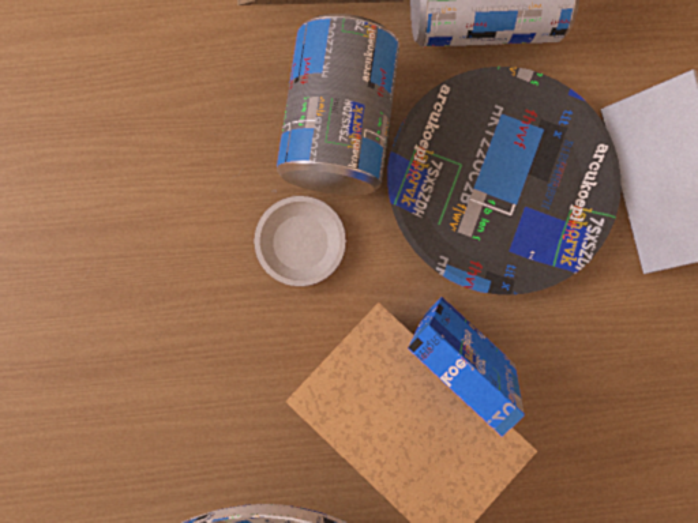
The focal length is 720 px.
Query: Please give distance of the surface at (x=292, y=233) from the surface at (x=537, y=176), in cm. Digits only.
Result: 19
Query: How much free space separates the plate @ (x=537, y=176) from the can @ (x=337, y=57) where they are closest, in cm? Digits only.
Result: 1
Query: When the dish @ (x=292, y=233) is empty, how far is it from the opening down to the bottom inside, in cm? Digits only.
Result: 1
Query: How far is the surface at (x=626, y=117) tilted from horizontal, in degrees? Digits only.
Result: 51
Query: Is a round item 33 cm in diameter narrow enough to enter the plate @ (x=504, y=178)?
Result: No
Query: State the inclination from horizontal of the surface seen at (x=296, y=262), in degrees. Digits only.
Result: 2
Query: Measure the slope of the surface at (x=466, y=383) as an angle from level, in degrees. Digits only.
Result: 16
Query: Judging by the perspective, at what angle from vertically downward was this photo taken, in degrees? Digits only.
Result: 7
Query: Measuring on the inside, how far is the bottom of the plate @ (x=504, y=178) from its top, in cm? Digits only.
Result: 1
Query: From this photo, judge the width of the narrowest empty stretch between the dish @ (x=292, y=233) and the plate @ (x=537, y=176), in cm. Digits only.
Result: 4
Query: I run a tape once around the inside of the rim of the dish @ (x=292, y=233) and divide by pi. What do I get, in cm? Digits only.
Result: 6
